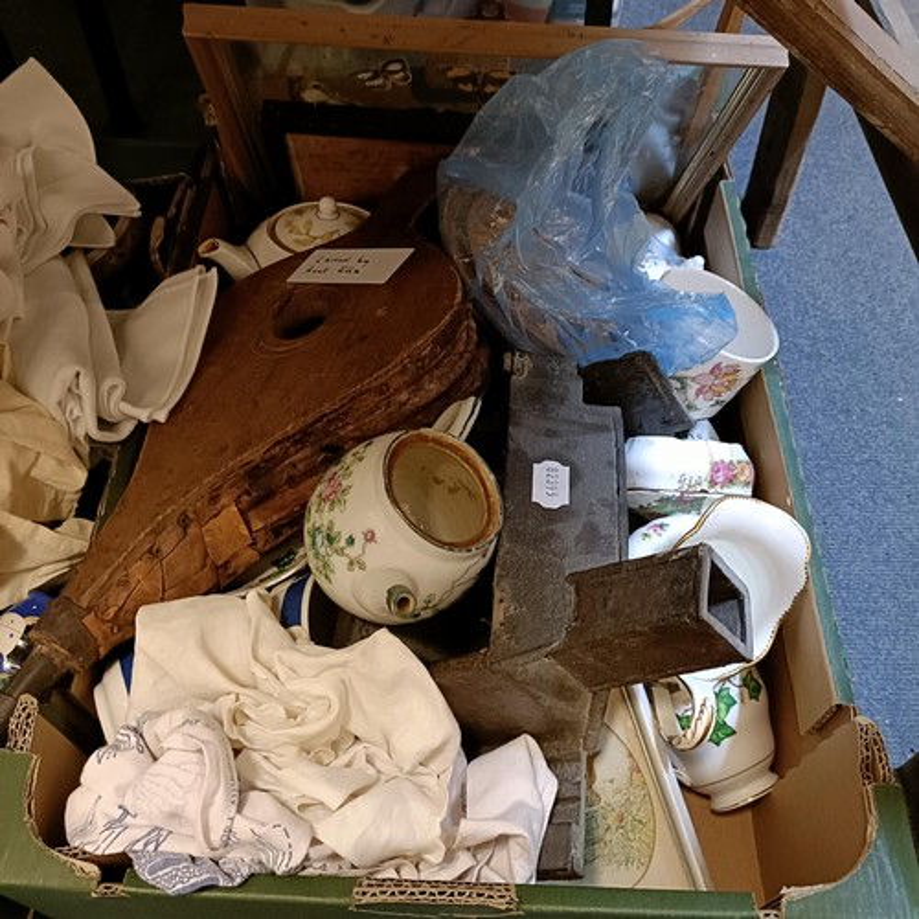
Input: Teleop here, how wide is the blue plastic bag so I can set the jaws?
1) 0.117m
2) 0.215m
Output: 2
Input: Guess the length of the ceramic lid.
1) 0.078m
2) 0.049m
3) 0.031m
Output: 1
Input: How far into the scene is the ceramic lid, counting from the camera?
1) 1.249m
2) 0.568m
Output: 1
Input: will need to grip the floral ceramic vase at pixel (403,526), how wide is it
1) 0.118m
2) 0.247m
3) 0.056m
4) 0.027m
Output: 1
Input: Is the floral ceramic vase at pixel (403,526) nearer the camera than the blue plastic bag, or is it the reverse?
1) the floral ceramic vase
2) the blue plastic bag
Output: 1
